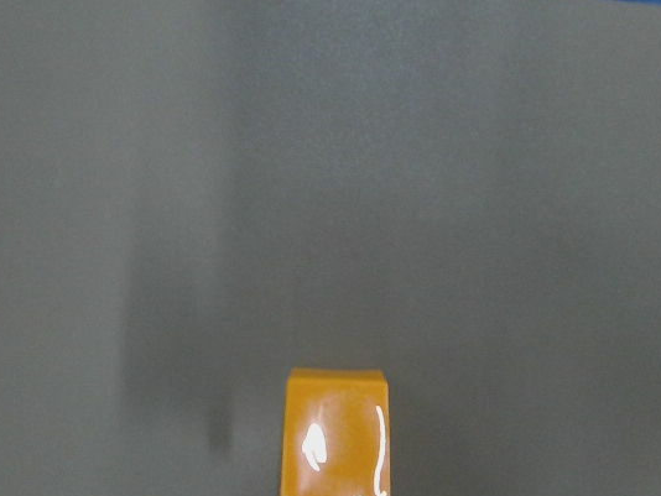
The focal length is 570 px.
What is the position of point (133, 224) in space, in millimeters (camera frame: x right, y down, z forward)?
(-68, -8, 195)

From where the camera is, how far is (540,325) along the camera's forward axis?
0.194 meters

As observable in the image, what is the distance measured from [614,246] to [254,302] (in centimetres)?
12.3

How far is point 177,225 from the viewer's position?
0.195m

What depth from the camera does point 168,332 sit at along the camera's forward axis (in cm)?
19.4

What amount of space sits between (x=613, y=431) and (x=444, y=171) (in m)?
0.103

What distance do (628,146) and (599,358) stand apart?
0.237ft

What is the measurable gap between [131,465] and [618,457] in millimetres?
163

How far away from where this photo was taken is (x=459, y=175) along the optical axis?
0.195 meters

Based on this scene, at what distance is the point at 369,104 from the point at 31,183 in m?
0.120

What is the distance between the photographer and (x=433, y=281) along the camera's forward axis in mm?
194

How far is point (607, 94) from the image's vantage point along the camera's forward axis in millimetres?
196

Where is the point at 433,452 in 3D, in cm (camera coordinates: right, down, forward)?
(3.5, 6.8, 19.2)

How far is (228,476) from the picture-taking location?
0.192 meters

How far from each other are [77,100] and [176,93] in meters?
0.035

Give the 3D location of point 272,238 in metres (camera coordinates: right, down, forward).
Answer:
(-0.020, -0.003, 0.195)

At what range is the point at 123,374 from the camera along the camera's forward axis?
0.635 feet

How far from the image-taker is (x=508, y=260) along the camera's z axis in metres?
0.194
